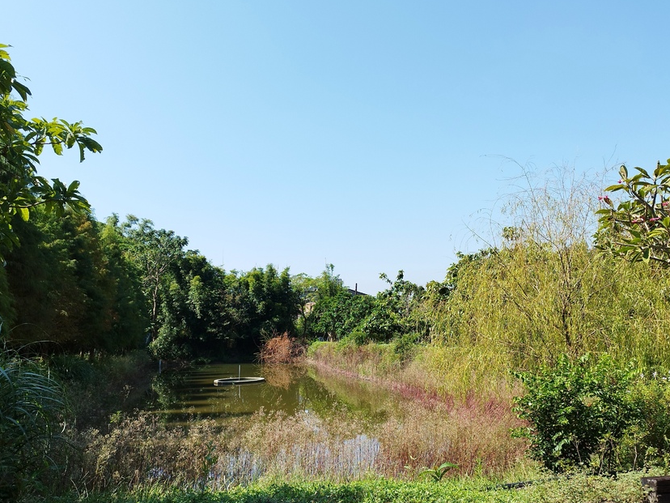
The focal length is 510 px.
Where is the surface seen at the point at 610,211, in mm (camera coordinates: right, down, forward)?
(2527, -361, 4639)

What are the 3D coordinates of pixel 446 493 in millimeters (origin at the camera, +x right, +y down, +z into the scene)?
(947, 2057, 4293)

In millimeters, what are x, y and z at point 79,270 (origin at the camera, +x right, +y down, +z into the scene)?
(-8518, 663, 17372)

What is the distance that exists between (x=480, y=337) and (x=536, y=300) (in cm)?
104

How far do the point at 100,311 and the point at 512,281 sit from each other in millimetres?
15724

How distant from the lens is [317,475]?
700 cm

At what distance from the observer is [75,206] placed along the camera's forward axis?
3296 millimetres

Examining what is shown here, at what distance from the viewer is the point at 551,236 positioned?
316 inches

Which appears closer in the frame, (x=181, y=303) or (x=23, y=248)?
(x=23, y=248)

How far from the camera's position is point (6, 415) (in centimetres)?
421

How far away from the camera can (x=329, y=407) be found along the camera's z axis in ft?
51.4

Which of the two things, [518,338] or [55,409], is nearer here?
[55,409]

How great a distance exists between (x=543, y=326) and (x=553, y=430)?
2.36 m

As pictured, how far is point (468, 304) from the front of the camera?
8.56 meters

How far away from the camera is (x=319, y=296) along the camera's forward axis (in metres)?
39.5

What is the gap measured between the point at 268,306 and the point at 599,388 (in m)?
32.4

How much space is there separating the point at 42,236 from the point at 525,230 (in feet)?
35.8

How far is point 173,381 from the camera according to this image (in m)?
24.9

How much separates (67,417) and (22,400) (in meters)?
1.29

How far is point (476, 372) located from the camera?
7.97 m

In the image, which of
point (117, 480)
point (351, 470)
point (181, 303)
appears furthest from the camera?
point (181, 303)

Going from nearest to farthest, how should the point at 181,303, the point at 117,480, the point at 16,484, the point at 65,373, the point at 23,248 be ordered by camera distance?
1. the point at 16,484
2. the point at 117,480
3. the point at 23,248
4. the point at 65,373
5. the point at 181,303
